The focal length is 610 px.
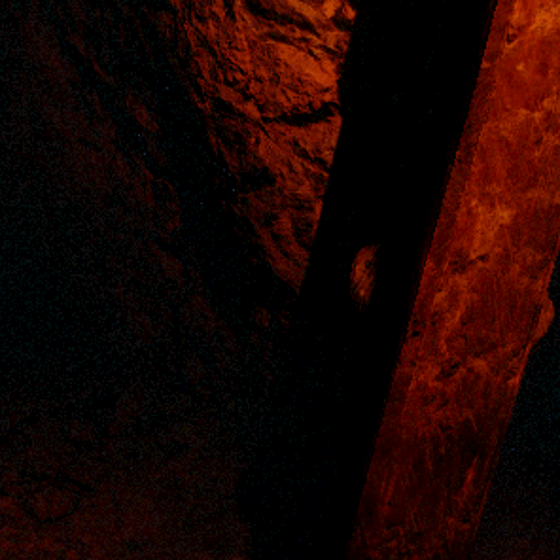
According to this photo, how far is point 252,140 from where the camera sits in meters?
2.28

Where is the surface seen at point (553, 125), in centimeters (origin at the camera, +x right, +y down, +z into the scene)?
(46, -26, 95)

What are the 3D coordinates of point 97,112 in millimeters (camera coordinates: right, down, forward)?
(-963, -920, 3245)

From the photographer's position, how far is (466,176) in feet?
3.24

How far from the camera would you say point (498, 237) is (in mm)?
1019

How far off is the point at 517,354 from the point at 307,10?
1.43 metres

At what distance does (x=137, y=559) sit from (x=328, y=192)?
1.56 metres

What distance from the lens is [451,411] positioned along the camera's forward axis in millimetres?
1134

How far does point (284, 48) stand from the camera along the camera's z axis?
6.75ft

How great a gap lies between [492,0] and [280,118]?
4.27 ft

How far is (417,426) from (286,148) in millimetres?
1328

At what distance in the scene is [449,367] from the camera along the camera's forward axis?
1.10 meters

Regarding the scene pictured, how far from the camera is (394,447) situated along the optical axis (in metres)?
1.16

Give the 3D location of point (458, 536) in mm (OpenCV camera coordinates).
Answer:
(353, 481, 1230)

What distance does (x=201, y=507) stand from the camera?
112 inches

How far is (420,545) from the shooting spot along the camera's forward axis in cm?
124
